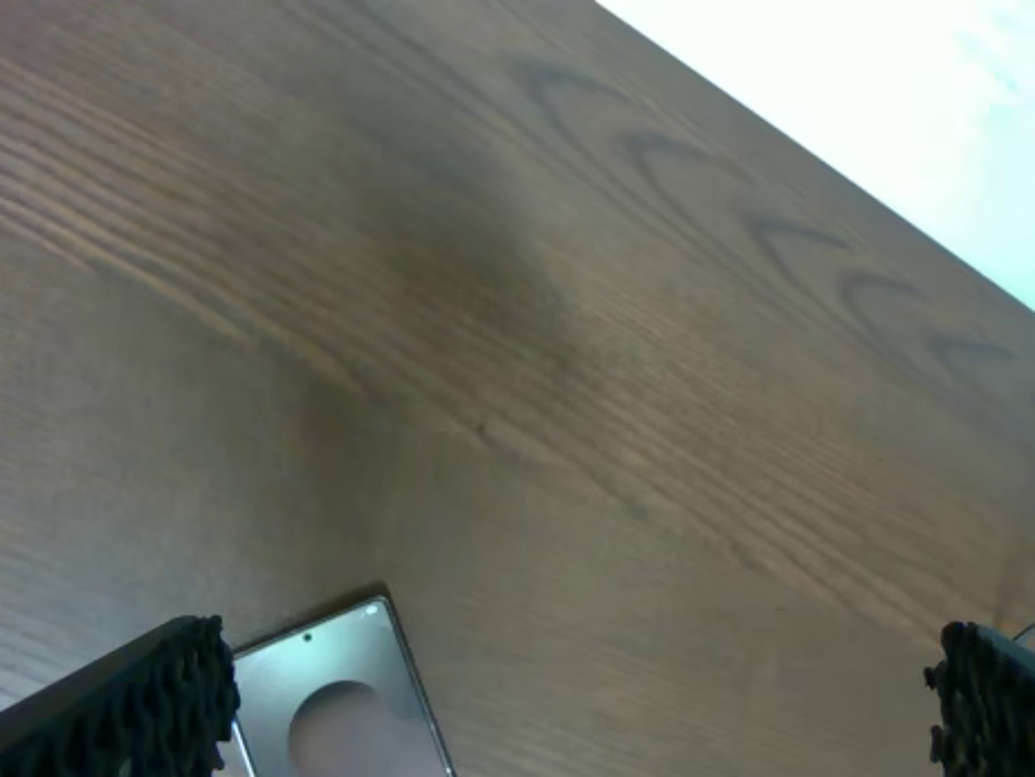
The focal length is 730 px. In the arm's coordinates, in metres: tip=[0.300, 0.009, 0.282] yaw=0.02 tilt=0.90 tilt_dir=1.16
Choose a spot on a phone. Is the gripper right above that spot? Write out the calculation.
Phone: at (337, 733)
Where the gripper would land: (306, 653)
Gap right in the image ~ 0.018 m
Gap up in the image ~ -0.035 m
Image right, in the arm's axes = (cos(yaw), sin(yaw)) = (cos(0.02), sin(0.02)) = (1.000, 0.020)
Image up, in the arm's axes = (-sin(yaw), cos(yaw)) = (-0.020, 1.000)
Move = gap right * image right + gap up * image up = 0.018 * (1.000, 0.020) + (-0.035) * (-0.020, 1.000) = (0.019, -0.035) m
Target = tip + move = (0.300, 0.009) + (0.019, -0.035) = (0.319, -0.026) m
Distance to move = sqrt(0.019**2 + (-0.035)**2) = 0.040 m
Lined up (within 0.02 m)? 0.040 >= 0.02, so no
